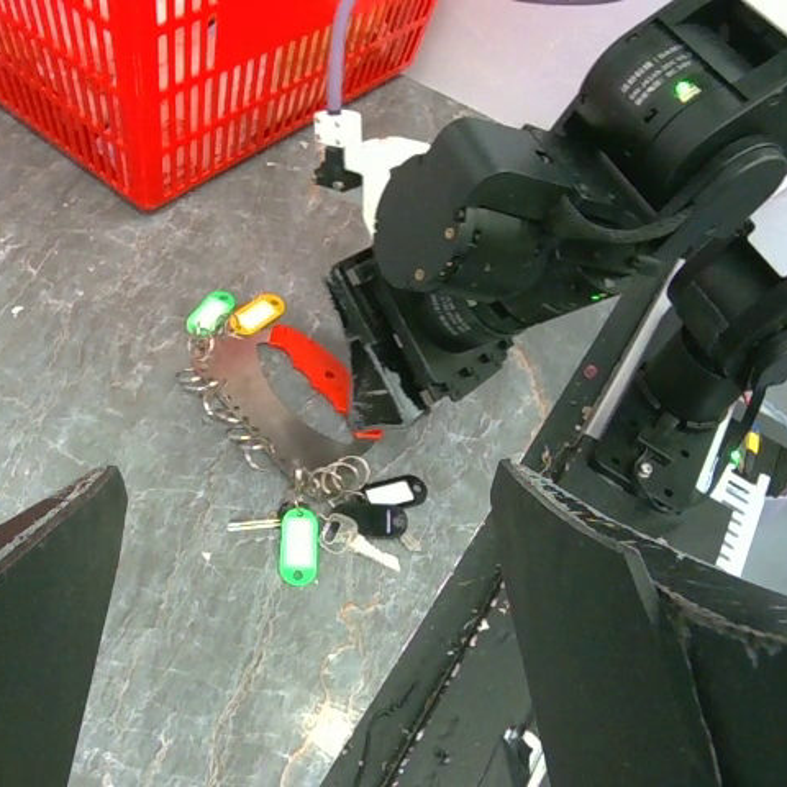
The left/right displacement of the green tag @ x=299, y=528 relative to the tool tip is 1cm to the left.
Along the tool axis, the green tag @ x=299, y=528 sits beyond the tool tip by 13cm.
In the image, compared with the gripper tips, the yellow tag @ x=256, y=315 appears higher.
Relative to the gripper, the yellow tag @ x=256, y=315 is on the left.
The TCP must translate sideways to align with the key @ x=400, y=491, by 5cm to the right.
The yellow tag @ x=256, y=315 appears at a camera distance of 51cm.
